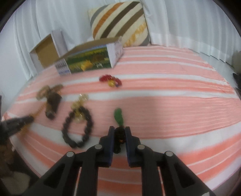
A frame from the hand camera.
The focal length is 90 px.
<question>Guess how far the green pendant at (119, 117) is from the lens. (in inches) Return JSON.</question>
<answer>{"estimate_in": 5.7}</answer>
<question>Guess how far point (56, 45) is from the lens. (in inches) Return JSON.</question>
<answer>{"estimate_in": 19.1}</answer>
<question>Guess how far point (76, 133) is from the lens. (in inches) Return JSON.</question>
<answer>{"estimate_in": 5.5}</answer>
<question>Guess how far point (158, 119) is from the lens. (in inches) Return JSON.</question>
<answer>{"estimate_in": 5.4}</answer>
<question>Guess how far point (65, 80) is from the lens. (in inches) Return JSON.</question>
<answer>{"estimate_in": 12.3}</answer>
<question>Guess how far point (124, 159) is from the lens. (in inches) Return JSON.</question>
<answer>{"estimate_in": 4.1}</answer>
